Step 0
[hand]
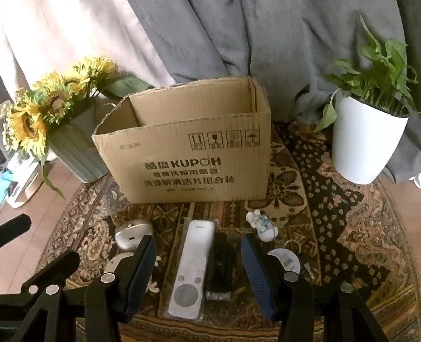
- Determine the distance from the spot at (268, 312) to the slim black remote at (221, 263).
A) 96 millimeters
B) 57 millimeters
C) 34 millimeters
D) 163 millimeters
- D
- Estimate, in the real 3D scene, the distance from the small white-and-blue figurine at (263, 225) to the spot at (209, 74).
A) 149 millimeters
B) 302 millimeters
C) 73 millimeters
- B
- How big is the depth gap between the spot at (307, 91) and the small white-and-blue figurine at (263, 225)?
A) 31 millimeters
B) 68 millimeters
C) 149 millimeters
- C
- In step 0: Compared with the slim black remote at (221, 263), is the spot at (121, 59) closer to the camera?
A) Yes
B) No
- B
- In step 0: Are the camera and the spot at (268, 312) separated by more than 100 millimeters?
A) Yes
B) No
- B
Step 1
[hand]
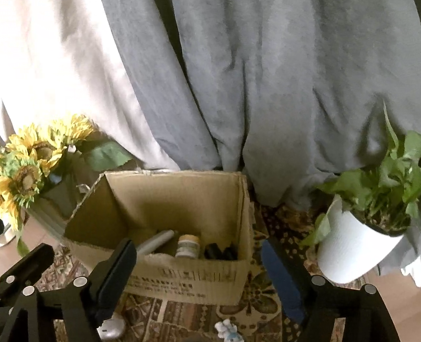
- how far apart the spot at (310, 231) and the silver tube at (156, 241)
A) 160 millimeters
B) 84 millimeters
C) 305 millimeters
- C
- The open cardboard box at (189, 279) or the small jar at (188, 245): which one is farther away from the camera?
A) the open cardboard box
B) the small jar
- B
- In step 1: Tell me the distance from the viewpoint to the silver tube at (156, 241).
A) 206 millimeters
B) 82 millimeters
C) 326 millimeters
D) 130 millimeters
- C
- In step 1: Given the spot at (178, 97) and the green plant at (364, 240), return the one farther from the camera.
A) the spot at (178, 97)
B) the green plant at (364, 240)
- A
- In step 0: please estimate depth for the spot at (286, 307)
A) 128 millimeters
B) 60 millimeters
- B
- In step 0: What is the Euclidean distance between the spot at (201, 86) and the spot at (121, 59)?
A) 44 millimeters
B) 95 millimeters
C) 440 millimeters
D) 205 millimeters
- D
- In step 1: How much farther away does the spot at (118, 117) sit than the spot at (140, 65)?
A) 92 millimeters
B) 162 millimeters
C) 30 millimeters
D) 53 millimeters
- A
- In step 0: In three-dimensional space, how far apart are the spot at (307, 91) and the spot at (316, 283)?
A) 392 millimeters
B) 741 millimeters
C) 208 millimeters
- A
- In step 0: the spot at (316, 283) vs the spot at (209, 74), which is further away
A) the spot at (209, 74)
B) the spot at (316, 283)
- A
